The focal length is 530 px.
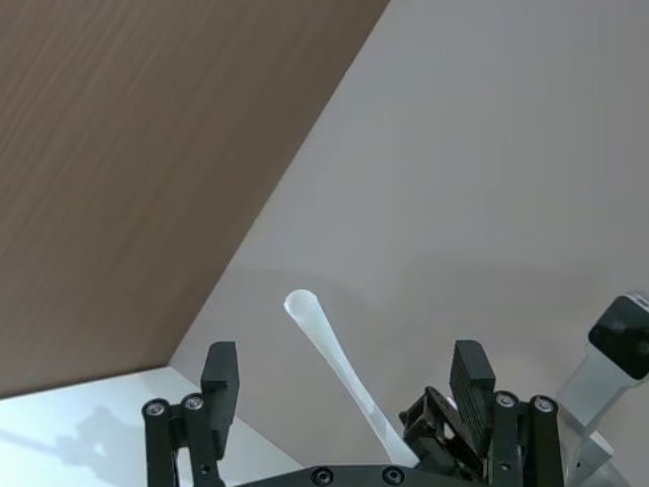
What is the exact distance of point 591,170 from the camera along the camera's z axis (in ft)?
2.437

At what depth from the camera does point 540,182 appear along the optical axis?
759mm

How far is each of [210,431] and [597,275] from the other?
2.392 ft

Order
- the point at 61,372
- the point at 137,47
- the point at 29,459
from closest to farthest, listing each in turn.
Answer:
1. the point at 137,47
2. the point at 29,459
3. the point at 61,372

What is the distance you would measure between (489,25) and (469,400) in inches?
30.32

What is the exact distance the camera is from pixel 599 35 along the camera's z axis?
2.460 feet

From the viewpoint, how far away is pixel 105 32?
397 millimetres

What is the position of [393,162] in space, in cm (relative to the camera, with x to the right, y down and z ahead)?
(10.7, -12.5, 81.2)

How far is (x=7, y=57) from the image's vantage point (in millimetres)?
339

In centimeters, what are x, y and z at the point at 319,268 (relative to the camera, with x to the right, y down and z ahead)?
(-0.8, 4.0, 83.1)

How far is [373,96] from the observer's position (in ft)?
2.708

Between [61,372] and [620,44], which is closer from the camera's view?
[61,372]

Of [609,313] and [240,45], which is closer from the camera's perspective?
[609,313]

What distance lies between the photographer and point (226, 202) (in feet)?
2.391

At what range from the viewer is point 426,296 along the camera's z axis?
0.789 meters

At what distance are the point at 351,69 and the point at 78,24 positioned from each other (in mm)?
525

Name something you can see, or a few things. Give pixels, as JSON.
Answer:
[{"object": "straw", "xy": [335, 354]}]

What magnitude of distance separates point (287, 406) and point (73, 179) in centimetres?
51.7
